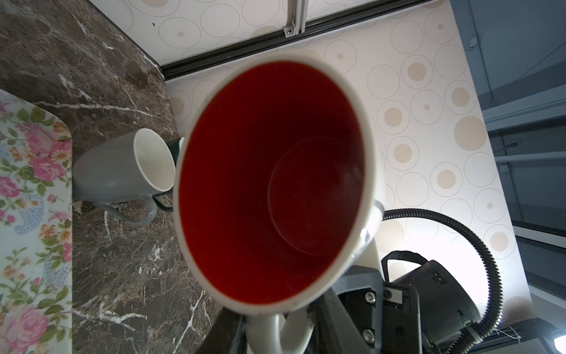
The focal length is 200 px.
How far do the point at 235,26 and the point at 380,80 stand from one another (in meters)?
0.469

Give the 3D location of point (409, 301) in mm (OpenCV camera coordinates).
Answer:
(98, 88, 150)

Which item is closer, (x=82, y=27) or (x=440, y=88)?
(x=82, y=27)

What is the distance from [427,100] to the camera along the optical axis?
0.635 m

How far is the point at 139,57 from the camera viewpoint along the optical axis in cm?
47.2

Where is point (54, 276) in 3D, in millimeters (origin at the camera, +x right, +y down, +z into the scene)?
(-233, 96, 203)

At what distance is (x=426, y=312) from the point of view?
0.185m

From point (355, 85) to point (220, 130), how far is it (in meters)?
0.667

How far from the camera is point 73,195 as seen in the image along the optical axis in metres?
0.248

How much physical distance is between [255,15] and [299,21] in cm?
12.8

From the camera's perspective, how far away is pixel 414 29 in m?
0.636

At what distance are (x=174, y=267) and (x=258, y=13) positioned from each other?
0.624 metres

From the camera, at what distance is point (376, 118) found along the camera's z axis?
640 mm

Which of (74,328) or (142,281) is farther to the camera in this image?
(142,281)

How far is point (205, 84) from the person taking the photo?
64.4cm

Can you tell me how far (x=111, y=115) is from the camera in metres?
0.342

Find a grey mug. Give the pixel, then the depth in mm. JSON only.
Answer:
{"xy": [122, 171], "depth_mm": 229}

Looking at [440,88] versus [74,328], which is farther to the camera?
[440,88]
